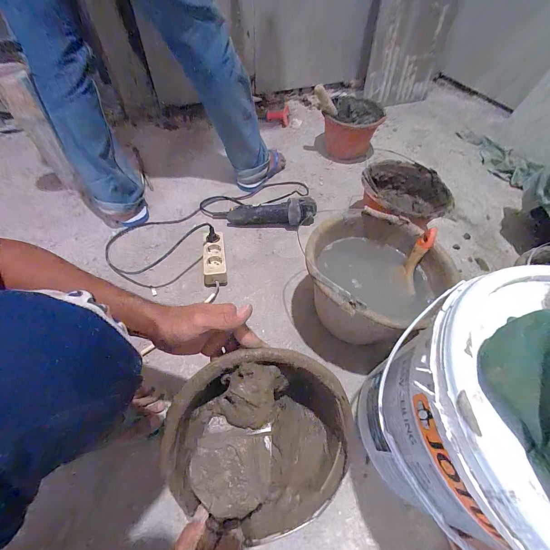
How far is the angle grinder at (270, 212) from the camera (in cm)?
78.2
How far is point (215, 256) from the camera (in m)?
0.660
